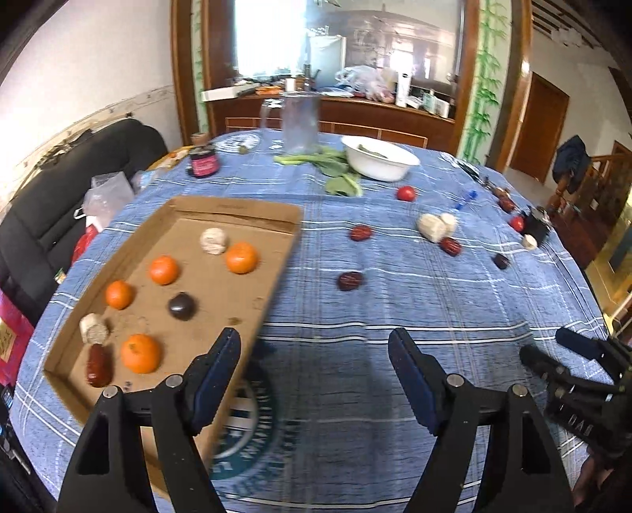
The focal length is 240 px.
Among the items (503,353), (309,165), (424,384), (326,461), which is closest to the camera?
(424,384)

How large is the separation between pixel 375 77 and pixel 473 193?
720mm

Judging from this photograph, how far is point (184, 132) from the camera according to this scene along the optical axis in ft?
3.901

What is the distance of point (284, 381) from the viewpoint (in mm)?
176

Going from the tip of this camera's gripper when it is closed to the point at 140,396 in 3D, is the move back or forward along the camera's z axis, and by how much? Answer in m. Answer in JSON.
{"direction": "back", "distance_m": 0.070}

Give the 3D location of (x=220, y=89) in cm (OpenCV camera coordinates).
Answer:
(-45.7, -84.7, 87.6)

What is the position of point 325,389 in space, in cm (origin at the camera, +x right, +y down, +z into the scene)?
(0.8, 9.7, 17.2)

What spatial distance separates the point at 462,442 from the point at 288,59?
1.414 meters

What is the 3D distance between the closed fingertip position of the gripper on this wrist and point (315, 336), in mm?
80

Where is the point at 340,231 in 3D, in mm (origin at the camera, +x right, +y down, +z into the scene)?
(32, -43, 306)

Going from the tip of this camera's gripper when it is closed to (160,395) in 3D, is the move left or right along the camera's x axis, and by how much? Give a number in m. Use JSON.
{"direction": "left", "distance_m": 0.050}

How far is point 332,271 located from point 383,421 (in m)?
0.160

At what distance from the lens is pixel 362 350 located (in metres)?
0.197

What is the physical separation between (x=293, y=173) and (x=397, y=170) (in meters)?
0.191

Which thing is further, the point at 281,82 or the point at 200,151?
the point at 281,82

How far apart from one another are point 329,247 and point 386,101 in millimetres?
855

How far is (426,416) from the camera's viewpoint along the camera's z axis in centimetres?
6.4

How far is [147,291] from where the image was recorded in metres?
0.225

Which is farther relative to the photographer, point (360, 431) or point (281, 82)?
point (281, 82)

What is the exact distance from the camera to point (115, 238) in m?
0.284

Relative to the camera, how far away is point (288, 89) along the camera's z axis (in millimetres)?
869

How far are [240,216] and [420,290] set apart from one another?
23.8 cm

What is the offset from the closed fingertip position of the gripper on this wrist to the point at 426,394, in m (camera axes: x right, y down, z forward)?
(0.038, 0.009, -0.063)

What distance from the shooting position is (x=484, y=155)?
89.4 cm

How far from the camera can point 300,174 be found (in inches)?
16.42

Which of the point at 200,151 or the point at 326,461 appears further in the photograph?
the point at 200,151

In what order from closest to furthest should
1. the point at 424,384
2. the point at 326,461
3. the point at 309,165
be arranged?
the point at 424,384 < the point at 326,461 < the point at 309,165
